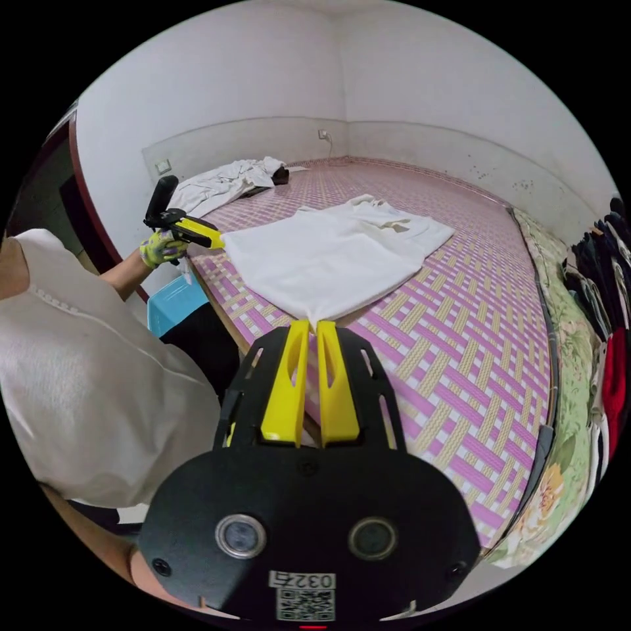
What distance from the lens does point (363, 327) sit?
0.225 metres

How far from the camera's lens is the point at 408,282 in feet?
0.914

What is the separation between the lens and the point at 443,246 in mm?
357

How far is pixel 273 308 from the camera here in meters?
0.256

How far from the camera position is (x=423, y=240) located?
1.170ft

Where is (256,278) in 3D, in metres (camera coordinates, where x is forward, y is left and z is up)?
(0.287, 0.098, 0.071)

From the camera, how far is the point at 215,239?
348mm

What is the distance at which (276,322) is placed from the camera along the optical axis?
0.239 meters

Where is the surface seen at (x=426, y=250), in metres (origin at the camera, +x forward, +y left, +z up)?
(0.333, -0.232, 0.151)

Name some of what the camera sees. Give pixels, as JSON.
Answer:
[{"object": "crumpled white cloth", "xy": [224, 180]}, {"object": "shirt", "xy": [328, 256]}, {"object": "floral quilt", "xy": [565, 394]}, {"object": "blue bin", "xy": [174, 299]}]

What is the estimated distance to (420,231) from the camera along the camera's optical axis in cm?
38.4
